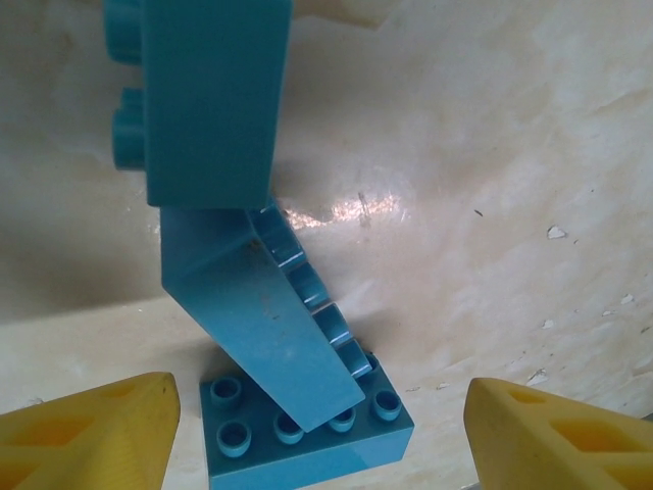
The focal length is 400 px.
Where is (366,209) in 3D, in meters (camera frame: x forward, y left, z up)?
(0.114, -0.013, 0.011)

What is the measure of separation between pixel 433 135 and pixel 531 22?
35mm

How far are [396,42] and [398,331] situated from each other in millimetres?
97

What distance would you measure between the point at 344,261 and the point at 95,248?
0.067 m

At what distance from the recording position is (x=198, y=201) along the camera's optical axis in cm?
6.4

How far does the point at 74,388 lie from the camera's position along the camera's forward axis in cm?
11.4

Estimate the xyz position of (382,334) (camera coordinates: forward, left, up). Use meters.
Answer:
(0.146, -0.023, -0.031)

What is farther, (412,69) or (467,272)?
(467,272)

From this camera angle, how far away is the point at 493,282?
5.94 inches

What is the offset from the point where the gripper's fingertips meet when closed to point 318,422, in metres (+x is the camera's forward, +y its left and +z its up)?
(0.014, 0.001, -0.012)

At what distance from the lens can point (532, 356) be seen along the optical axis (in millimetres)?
192

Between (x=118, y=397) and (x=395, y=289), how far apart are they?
0.289 ft

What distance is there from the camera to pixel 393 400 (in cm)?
12.8

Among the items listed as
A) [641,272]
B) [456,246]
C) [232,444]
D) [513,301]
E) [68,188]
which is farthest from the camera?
[641,272]

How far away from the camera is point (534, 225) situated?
141mm

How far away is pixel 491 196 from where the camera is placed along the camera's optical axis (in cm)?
12.7

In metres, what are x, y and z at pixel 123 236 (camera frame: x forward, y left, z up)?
(0.095, 0.047, 0.003)

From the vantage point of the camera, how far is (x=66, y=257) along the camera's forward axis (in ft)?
0.306

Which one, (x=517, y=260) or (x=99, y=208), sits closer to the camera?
(x=99, y=208)

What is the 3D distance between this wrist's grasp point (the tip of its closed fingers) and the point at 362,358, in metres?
0.016

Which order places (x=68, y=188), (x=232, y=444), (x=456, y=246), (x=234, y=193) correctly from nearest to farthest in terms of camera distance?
1. (x=234, y=193)
2. (x=68, y=188)
3. (x=232, y=444)
4. (x=456, y=246)

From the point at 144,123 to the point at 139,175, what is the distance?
37mm

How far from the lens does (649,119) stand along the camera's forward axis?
0.132 metres

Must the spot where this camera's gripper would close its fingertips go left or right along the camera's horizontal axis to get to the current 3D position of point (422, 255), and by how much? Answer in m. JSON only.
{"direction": "right", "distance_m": 0.033}

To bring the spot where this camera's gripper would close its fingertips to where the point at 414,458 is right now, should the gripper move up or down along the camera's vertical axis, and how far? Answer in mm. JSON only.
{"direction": "down", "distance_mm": 77}

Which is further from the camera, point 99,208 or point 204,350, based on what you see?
point 204,350
